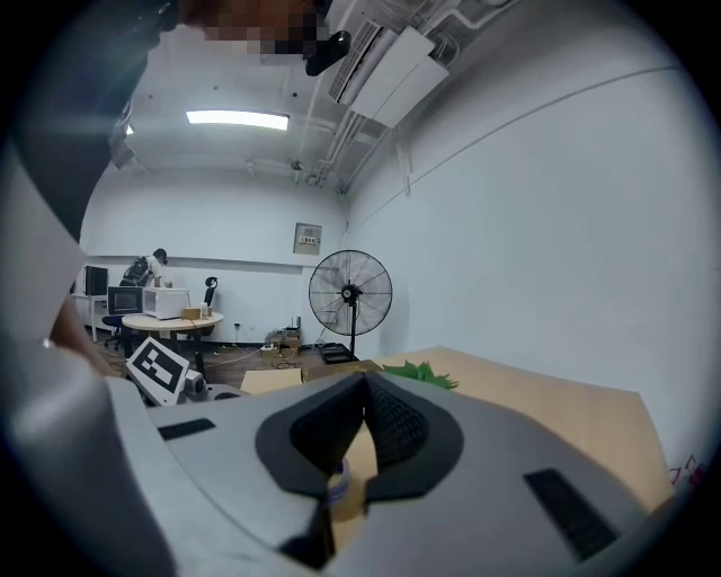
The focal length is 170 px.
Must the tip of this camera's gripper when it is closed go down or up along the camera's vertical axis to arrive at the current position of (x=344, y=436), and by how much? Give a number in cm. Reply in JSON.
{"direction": "down", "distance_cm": 3.4}

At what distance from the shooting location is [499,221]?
75.1 cm

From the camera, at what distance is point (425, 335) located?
121.8 cm

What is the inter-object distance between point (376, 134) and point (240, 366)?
11.515 ft

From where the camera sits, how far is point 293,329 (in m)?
2.541

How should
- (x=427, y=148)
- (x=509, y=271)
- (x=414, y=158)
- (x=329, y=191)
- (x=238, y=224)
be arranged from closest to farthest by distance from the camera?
(x=509, y=271), (x=427, y=148), (x=414, y=158), (x=238, y=224), (x=329, y=191)

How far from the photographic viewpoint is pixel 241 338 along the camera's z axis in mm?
2374

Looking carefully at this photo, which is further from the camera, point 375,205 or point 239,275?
point 239,275

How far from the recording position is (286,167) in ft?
7.336

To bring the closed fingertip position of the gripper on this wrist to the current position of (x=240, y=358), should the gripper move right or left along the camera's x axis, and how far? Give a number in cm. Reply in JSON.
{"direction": "left", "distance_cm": 169.9}

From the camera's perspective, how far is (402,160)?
4.876 ft

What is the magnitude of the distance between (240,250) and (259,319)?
1.143m

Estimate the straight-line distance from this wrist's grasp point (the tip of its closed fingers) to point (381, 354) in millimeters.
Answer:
1728

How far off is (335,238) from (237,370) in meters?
2.525

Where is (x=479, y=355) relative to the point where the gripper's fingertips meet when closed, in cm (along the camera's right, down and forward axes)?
(67.0, 32.8, 71.9)

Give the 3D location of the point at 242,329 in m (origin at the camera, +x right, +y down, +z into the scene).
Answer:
(-1.947, 0.662, 2.385)

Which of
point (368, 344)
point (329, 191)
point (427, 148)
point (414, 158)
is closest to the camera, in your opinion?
point (427, 148)

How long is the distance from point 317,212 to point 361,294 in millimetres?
2068

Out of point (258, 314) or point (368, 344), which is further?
point (258, 314)

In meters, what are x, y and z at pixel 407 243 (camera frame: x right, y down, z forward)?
(0.397, -0.403, 1.476)

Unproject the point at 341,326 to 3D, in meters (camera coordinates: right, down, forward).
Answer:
(-0.196, 0.348, 1.549)

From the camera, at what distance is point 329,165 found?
90.44 inches

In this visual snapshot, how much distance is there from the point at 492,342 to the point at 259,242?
3058 mm

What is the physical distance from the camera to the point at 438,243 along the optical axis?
3.803 feet

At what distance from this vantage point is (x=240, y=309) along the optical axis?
7.771 ft

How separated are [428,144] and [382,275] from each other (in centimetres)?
130.4

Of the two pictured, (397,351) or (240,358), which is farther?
(240,358)
